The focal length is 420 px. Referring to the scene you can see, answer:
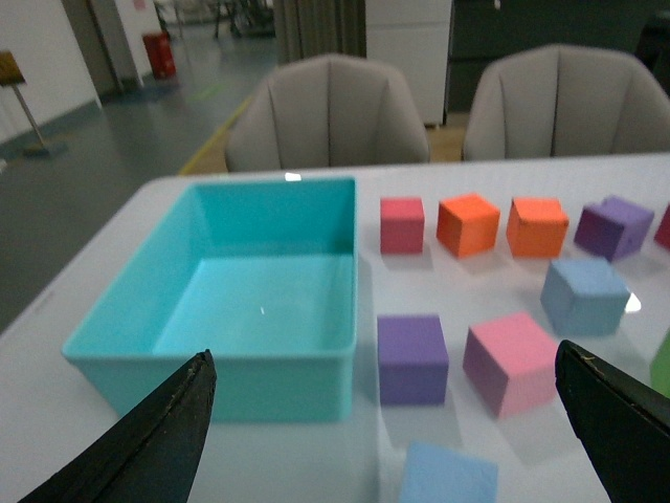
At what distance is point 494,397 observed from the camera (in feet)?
1.184

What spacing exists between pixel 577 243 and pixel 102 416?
2.002 feet

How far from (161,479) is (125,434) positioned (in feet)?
0.038

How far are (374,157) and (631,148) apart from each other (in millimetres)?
598

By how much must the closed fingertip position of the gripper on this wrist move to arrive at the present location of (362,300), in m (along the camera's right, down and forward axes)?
(0.025, 0.031, 0.414)

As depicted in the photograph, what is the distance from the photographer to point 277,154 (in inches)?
40.75

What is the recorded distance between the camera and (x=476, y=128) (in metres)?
0.947

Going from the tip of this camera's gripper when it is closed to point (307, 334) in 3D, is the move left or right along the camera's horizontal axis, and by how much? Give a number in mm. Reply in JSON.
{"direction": "left", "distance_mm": 40}

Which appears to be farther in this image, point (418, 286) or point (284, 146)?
point (284, 146)

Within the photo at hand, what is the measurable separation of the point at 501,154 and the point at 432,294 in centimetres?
62.5

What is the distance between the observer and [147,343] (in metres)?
0.445

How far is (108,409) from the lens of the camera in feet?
1.328

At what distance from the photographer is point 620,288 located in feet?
1.328

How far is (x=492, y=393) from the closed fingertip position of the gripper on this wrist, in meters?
0.305

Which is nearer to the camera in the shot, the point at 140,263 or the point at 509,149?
the point at 140,263

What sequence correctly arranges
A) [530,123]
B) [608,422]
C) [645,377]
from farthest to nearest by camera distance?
[530,123] > [645,377] > [608,422]

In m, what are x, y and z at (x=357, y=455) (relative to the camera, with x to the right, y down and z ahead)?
(0.019, 0.167, 0.351)

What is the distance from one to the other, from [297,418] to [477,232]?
13.33 inches

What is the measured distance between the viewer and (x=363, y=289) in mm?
533

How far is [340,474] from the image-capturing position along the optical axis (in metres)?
0.339

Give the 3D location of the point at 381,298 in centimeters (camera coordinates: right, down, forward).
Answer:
(5.8, 5.0, 51.7)

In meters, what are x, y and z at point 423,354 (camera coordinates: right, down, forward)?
(0.074, 0.082, 0.351)

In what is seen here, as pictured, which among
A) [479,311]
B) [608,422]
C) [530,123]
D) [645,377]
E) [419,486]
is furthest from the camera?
[530,123]

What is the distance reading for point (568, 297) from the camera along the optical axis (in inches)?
16.48

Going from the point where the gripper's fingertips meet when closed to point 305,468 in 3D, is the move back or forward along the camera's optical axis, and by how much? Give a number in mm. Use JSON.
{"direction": "forward", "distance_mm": 243}

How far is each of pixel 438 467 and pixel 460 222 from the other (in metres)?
0.335

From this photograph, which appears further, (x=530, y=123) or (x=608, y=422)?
(x=530, y=123)
